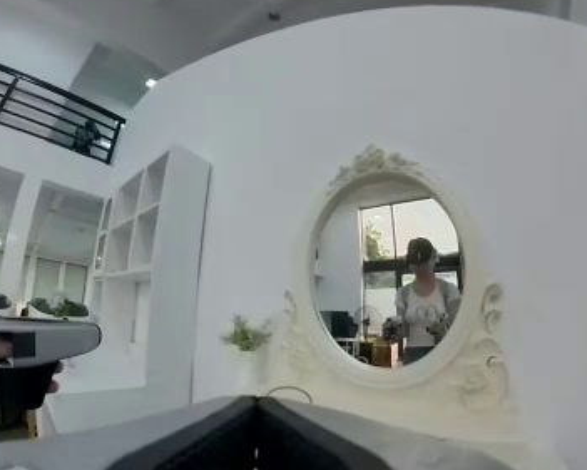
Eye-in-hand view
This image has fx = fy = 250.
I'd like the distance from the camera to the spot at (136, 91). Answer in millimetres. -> 4199 millimetres, roughly.
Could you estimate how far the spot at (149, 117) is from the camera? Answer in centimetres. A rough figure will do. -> I'd estimate 246 centimetres.
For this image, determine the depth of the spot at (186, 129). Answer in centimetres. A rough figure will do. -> About 174 centimetres.
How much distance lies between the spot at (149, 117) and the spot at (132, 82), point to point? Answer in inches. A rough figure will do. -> The distance is about 114 inches.
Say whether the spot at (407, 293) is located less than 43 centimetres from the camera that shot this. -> no
